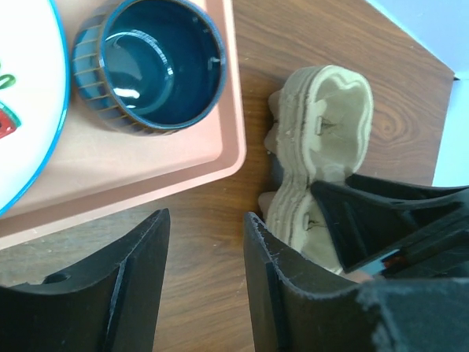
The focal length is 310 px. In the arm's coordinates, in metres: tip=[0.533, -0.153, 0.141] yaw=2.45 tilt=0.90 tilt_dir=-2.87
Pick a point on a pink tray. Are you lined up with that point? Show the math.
Pink tray: at (102, 171)
Spot straight below the gripper: (129, 182)
Error right in the image ≈ -0.018 m
Error up in the image ≈ 0.010 m
Image right, in the arm's axes = (cos(yaw), sin(yaw)) = (cos(2.45), sin(2.45)) = (-0.770, 0.638)
Image up, in the arm's axes = (-sin(yaw), cos(yaw)) = (-0.638, -0.770)
Move = error right × image right + error up × image up = -0.018 × (-0.770, 0.638) + 0.010 × (-0.638, -0.770) = (0.007, -0.019) m
New position = tip + move = (0.533, -0.153) + (0.007, -0.019) = (0.540, -0.172) m
Length of the move = √(0.007² + (-0.019)²) = 0.02025 m
Lined up (within 0.02 m)? 0.02025 ≥ 0.02, so no
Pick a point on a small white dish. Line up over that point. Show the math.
Small white dish: at (16, 61)
Spot straight below the gripper: (129, 182)
Error right in the image ≈ -0.066 m
Error up in the image ≈ 0.078 m
Image right, in the arm's axes = (cos(yaw), sin(yaw)) = (cos(2.45), sin(2.45)) = (-0.770, 0.638)
Image up, in the arm's axes = (-sin(yaw), cos(yaw)) = (-0.638, -0.770)
Move = error right × image right + error up × image up = -0.066 × (-0.770, 0.638) + 0.078 × (-0.638, -0.770) = (0.001, -0.102) m
New position = tip + move = (0.533, -0.153) + (0.001, -0.102) = (0.534, -0.255) m
Length of the move = √(0.001² + (-0.102)²) = 0.102 m
Lined up already (within 0.02 m)? 0.102 ≥ 0.02, so no
